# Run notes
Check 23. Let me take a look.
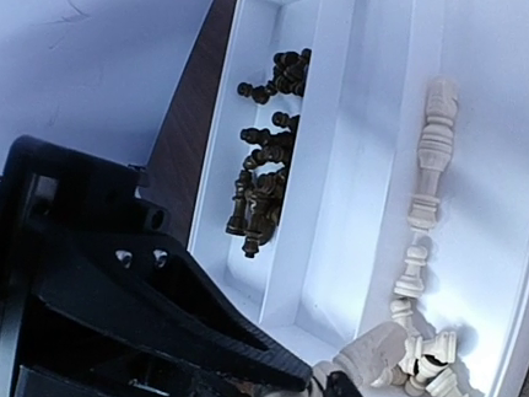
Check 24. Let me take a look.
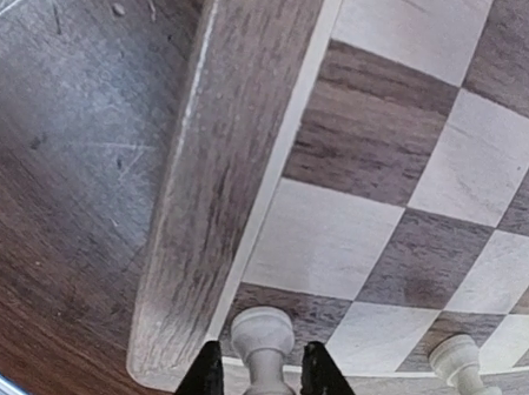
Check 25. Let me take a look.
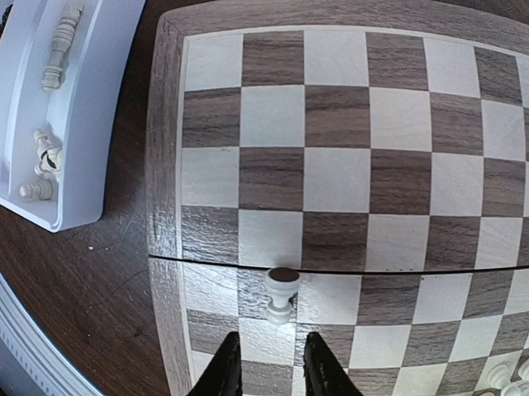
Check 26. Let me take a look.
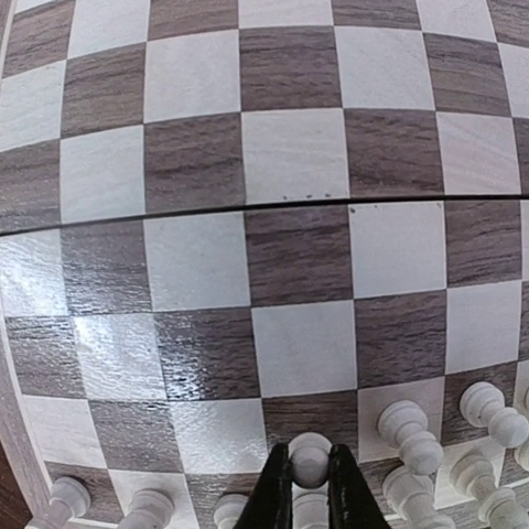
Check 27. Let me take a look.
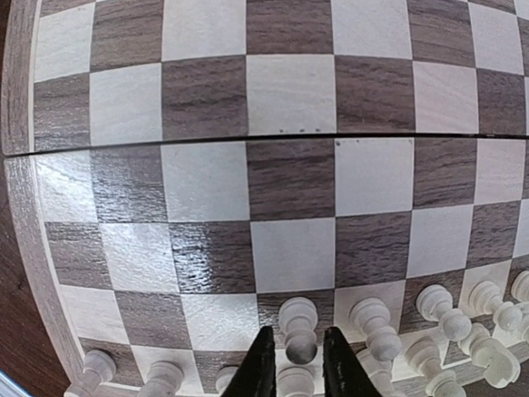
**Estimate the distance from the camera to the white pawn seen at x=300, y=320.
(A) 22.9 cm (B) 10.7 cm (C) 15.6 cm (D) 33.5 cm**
(B)

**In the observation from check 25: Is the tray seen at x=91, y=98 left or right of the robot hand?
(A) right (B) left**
(B)

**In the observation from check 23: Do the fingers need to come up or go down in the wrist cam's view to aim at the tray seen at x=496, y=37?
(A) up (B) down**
(A)

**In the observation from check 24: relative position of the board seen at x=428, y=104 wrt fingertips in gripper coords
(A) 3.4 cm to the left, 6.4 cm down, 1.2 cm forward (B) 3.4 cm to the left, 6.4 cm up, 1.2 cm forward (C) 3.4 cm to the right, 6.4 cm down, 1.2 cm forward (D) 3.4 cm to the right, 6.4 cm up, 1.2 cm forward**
(D)

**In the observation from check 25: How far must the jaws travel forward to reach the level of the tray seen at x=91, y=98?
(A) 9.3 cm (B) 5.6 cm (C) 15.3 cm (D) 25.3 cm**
(A)

